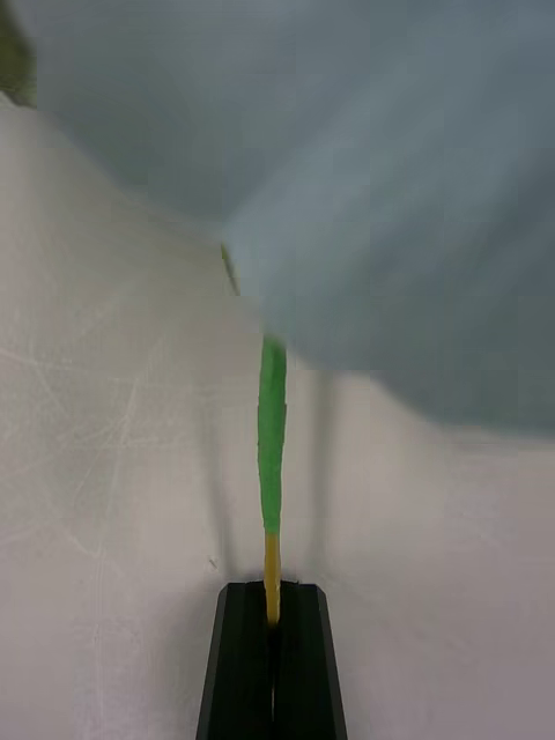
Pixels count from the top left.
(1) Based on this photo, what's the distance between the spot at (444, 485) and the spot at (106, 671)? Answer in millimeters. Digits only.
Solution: 95
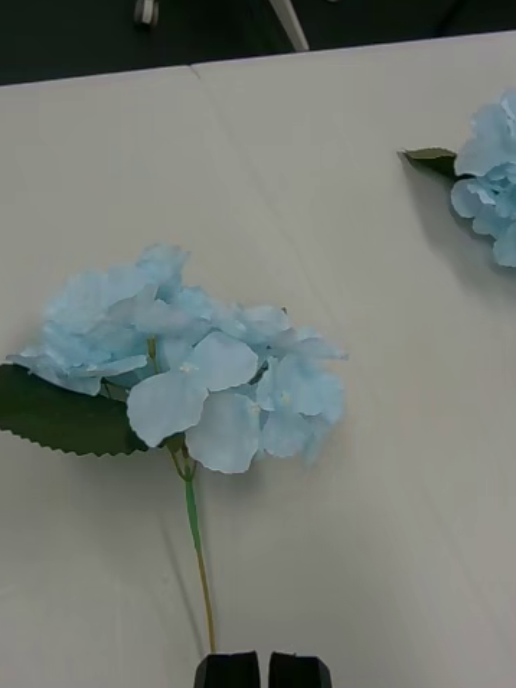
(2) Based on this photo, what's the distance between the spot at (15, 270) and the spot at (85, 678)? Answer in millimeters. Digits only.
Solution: 233
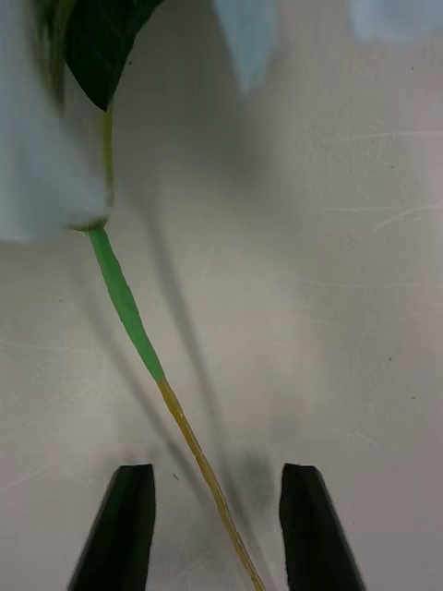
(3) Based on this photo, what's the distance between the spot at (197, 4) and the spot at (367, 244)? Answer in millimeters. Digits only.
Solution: 83
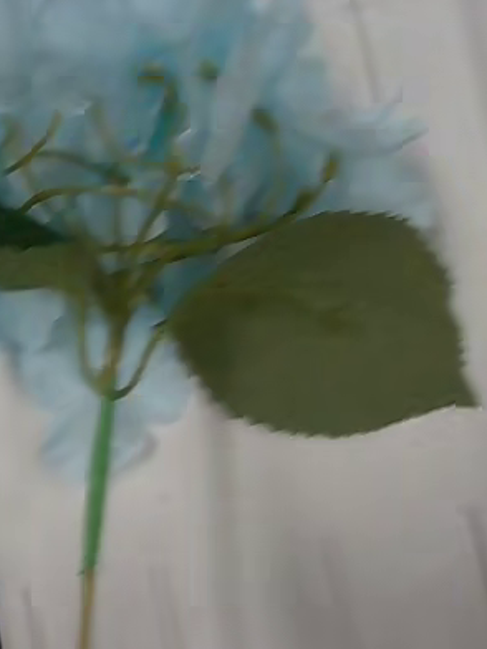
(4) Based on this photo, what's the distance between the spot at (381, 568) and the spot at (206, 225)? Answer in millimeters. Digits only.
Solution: 133
